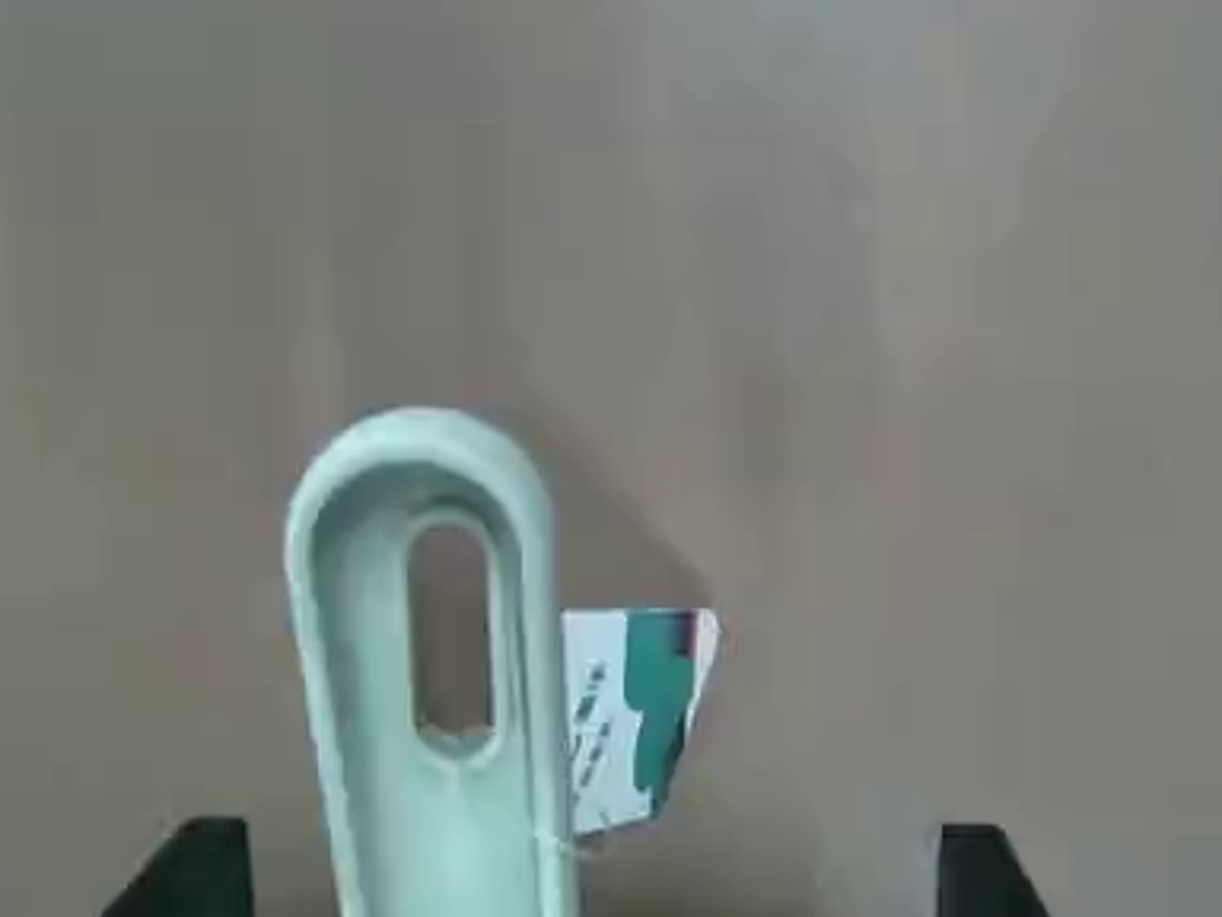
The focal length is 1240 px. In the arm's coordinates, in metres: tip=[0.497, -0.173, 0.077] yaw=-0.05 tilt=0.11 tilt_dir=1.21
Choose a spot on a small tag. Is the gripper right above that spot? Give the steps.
Small tag: at (638, 667)
Where the gripper would land: (616, 714)
Offset right in the picture ≈ 0.004 m
Offset up in the picture ≈ 0.008 m
Picture right, in the arm's axes = (cos(yaw), sin(yaw)) = (cos(-0.05), sin(-0.05)) = (0.999, -0.050)
Picture up, in the arm's axes = (-sin(yaw), cos(yaw)) = (0.050, 0.999)
Move = offset right × picture right + offset up × picture up = 0.004 × (0.999, -0.050) + 0.008 × (0.050, 0.999) = (0.004, 0.008) m
Goal = tip + move = (0.497, -0.173) + (0.004, 0.008) = (0.501, -0.165) m
Distance to move = √(0.004² + 0.008²) = 0.009 m
Lined up (within 0.02 m)? 0.009 < 0.02, so yes
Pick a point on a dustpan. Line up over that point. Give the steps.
Dustpan: at (447, 826)
Where the gripper would land: (616, 714)
Offset right in the picture ≈ -0.025 m
Offset up in the picture ≈ -0.006 m
Picture right, in the arm's axes = (cos(yaw), sin(yaw)) = (cos(-0.05), sin(-0.05)) = (0.999, -0.050)
Picture up, in the arm's axes = (-sin(yaw), cos(yaw)) = (0.050, 0.999)
Move = offset right × picture right + offset up × picture up = -0.025 × (0.999, -0.050) + (-0.006) × (0.050, 0.999) = (-0.025, -0.005) m
Goal = tip + move = (0.497, -0.173) + (-0.025, -0.005) = (0.472, -0.178) m
Distance to move = √((-0.025)² + (-0.005)²) = 0.025 m
Lined up already (within 0.02 m)? 0.025 ≥ 0.02, so no
